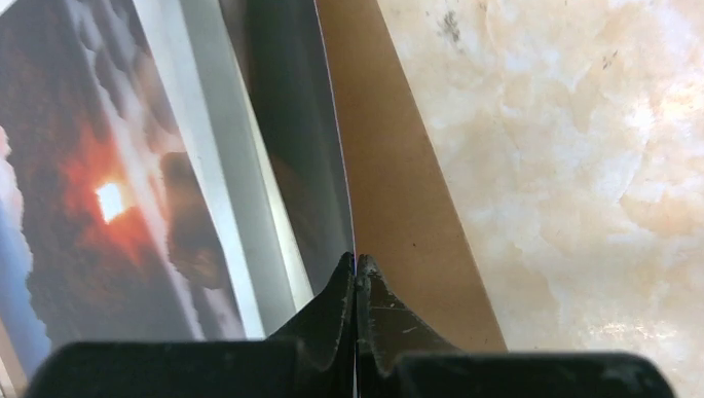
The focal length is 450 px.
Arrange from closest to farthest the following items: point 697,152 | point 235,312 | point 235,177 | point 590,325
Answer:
point 697,152 → point 590,325 → point 235,177 → point 235,312

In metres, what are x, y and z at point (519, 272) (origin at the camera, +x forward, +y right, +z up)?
(0.174, 0.066, -0.029)

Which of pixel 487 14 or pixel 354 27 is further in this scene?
pixel 354 27

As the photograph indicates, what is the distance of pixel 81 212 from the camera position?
28.0 cm

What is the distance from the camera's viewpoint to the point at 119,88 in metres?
0.244

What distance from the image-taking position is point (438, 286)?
0.189 meters

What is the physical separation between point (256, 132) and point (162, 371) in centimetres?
18.5

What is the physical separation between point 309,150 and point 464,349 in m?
0.111

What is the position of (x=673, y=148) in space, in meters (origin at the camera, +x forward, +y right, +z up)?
(0.145, 0.107, 0.017)

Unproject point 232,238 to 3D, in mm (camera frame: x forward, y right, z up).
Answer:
(193, -52, -17)

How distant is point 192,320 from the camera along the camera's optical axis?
0.253 m

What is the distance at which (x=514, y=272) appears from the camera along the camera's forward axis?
6.89 inches

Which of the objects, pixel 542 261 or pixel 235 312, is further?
pixel 235 312

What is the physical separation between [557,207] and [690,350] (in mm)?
68

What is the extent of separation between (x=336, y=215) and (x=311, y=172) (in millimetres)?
23

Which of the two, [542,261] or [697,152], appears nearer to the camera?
[697,152]

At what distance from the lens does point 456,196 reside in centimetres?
18.0

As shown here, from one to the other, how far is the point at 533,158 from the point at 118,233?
23.6 cm

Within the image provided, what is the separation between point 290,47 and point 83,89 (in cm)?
14.2

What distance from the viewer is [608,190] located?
156 millimetres

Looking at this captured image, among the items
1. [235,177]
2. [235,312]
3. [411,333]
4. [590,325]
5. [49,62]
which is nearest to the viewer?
[411,333]

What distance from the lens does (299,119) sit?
7.92 inches

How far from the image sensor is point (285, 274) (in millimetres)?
215
